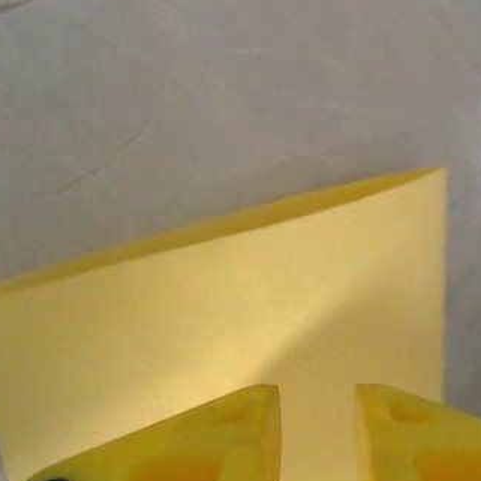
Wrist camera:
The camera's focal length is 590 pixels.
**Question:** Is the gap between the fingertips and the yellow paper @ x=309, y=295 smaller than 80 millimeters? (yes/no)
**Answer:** yes

